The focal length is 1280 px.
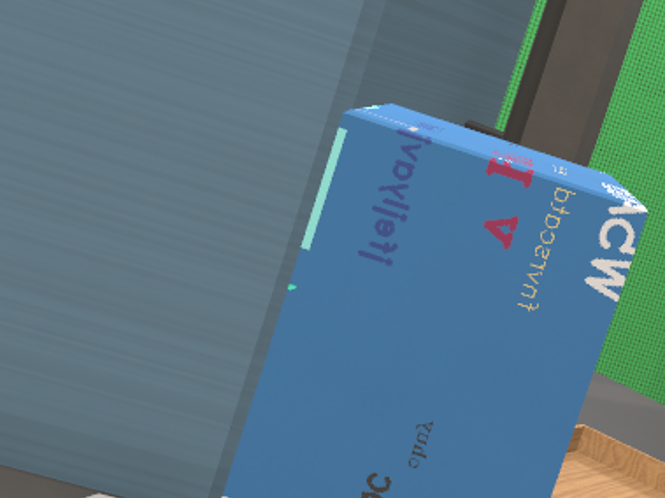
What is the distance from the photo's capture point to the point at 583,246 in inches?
10.10

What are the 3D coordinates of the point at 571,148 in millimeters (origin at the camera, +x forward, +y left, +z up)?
(2402, -454, 192)

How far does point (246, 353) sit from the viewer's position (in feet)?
1.505

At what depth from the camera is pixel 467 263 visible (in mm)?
260

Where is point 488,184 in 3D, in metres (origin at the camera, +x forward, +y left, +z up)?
(0.258, -0.032, 0.013)

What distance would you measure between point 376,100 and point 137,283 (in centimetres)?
22.7

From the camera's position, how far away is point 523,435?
0.263m

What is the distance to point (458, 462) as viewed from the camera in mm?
266

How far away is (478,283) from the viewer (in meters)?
0.261

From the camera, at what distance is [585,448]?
0.690m

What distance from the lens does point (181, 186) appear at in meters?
0.448

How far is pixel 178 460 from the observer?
465mm

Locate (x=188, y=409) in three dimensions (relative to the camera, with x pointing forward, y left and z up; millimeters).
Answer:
(462, 50, -56)
